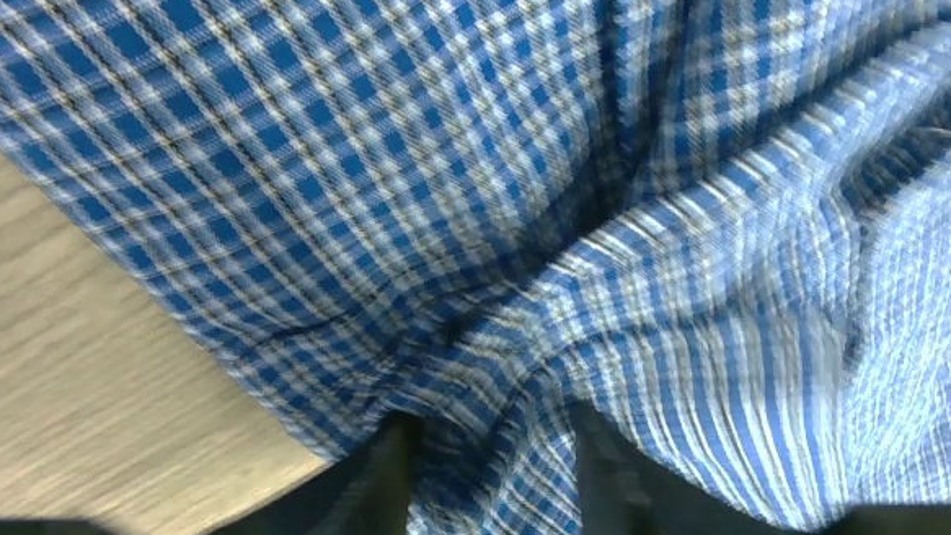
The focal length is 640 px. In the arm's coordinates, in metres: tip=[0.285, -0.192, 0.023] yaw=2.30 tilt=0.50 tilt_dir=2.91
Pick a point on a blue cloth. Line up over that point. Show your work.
Blue cloth: pixel (698, 188)
Going straight down, the gripper lands at: (499, 413)
Gap right in the image: about 0.032 m
Gap up in the image: about 0.056 m
Image right, in the arm's axes = (cos(yaw), sin(yaw)) = (cos(2.30), sin(2.30)) = (-0.666, 0.746)
Image up, in the arm's axes = (-sin(yaw), cos(yaw)) = (-0.746, -0.666)
Move = gap right * image right + gap up * image up = 0.032 * (-0.666, 0.746) + 0.056 * (-0.746, -0.666) = (-0.063, -0.013) m
New position = tip + move = (0.285, -0.192) + (-0.063, -0.013) = (0.222, -0.205) m
Length of the move = sqrt((-0.063)^2 + (-0.013)^2) = 0.064 m
Lined up before the move (within 0.02 m)? 0.064 >= 0.02, so no
